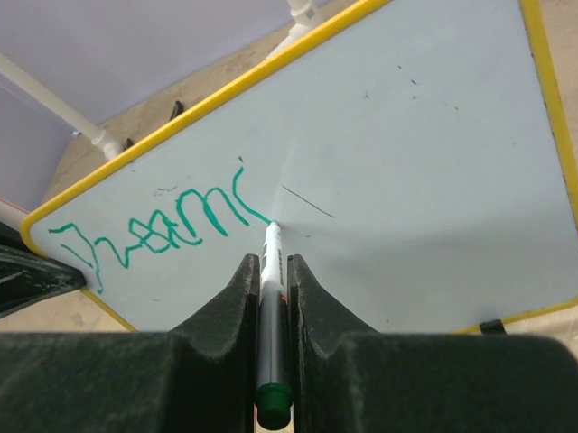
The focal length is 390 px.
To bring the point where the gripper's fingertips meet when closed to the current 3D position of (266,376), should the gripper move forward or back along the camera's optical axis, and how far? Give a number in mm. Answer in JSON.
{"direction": "back", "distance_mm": 61}

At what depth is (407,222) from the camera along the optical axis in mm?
199

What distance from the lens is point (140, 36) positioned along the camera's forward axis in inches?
27.37

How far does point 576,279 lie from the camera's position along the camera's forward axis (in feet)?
0.687

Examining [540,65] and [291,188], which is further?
[291,188]

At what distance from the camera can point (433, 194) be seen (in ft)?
0.619

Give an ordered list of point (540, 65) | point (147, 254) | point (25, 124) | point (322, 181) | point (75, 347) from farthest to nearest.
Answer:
point (25, 124)
point (147, 254)
point (322, 181)
point (540, 65)
point (75, 347)

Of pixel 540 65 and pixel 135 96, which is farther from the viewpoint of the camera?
pixel 135 96

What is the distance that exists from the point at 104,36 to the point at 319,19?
416mm

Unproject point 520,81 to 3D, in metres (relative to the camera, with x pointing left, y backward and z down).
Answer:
(-0.092, -0.157, -0.053)

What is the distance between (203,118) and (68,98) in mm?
822

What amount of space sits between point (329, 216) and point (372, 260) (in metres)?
0.037

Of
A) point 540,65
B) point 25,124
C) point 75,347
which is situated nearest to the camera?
point 75,347

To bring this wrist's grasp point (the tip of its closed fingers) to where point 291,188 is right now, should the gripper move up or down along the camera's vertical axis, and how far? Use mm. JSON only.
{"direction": "up", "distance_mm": 42}

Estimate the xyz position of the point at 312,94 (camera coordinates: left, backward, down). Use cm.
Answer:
(-1.0, -16.8, -5.2)

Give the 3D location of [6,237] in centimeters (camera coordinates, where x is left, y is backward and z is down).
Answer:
(18.4, -24.8, 1.4)

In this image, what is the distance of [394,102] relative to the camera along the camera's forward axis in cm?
16.6

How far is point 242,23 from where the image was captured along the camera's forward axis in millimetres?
657

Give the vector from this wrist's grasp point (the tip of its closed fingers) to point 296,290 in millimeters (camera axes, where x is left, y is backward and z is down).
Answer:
(-8, 32, -7)

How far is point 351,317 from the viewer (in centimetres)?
9.9

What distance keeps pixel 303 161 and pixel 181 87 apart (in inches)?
23.66

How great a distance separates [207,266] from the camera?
0.239 meters

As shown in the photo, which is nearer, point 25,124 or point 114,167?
point 114,167

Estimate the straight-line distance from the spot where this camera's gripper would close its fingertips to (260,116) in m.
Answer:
0.079

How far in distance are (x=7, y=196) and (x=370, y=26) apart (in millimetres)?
873

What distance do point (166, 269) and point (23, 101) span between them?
2.751 feet

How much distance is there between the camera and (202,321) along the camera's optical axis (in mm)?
97
